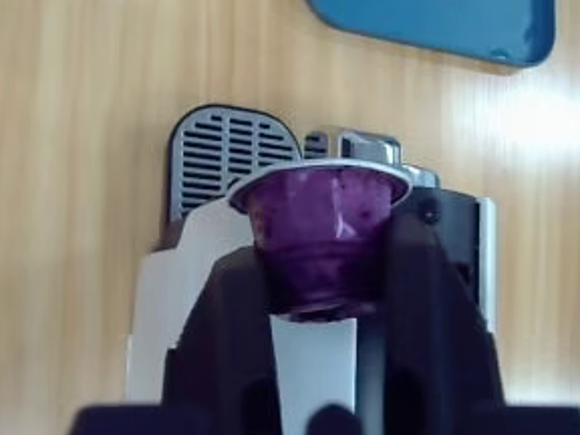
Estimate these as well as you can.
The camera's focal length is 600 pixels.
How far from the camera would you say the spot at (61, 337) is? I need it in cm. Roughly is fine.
It's about 34 cm away.

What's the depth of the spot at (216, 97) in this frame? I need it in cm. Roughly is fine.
39 cm or so.

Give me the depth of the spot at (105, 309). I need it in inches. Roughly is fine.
I'd say 14 in.

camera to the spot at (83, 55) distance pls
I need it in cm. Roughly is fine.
It's 36 cm away.

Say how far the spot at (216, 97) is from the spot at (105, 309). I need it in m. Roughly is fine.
Roughly 0.15 m in a straight line.

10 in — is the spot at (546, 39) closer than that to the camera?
No

